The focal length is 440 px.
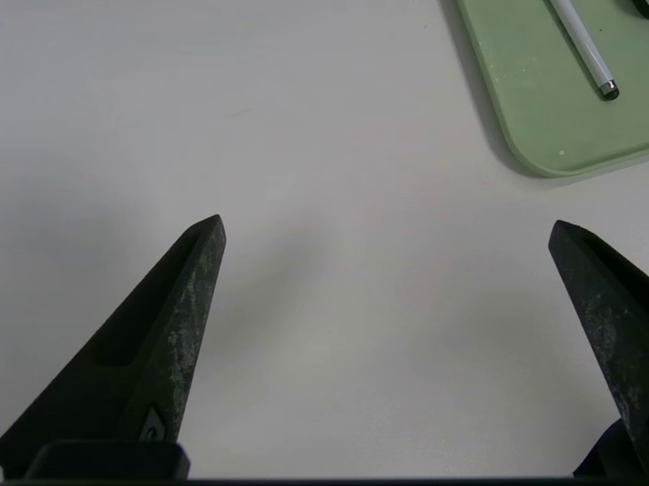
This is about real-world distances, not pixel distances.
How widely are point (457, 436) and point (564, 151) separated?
0.18 metres

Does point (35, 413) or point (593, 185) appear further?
point (593, 185)

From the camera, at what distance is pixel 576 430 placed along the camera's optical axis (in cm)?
23.9

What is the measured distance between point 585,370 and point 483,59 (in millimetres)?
194

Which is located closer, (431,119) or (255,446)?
(255,446)

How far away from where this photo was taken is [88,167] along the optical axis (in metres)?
0.26

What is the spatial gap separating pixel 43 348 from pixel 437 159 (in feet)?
0.82

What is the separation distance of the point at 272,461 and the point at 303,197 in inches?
5.86

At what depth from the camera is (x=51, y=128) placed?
26.7 centimetres

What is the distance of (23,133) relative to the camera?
26.7 cm

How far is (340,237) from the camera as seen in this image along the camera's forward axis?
0.26 meters

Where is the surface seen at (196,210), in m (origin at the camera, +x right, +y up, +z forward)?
(-0.074, 0.019, 0.259)

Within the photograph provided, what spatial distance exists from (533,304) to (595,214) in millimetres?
68

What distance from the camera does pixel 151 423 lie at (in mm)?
77

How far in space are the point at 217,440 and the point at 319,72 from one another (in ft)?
0.73

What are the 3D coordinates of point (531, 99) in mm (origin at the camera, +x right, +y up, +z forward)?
(127, 89, 262)

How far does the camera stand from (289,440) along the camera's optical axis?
0.794 feet

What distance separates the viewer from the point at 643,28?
10.50 inches

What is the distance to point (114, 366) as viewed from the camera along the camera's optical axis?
2.97 inches

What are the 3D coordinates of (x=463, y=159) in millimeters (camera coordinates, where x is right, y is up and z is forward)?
(84, 51, 260)

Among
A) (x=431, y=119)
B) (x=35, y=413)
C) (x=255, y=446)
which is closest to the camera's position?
(x=35, y=413)

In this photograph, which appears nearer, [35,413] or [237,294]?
[35,413]

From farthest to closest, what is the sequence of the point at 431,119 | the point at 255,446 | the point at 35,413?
the point at 431,119
the point at 255,446
the point at 35,413
